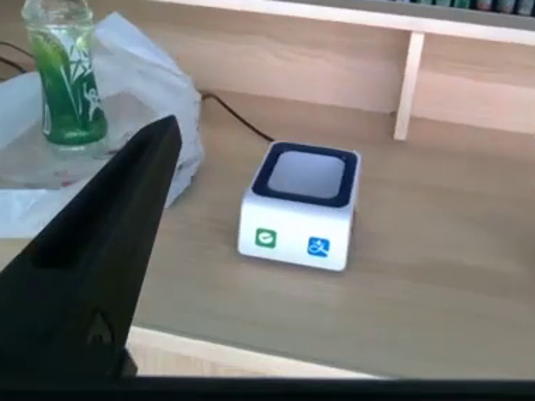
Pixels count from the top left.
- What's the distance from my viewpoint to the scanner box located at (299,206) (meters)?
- 0.348 meters.
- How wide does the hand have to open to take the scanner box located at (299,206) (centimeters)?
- Looks like 8.5 centimeters.
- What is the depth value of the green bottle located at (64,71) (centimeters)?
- About 45.8 centimeters.
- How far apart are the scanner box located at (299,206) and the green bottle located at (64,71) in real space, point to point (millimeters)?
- They're about 293 millimeters apart.
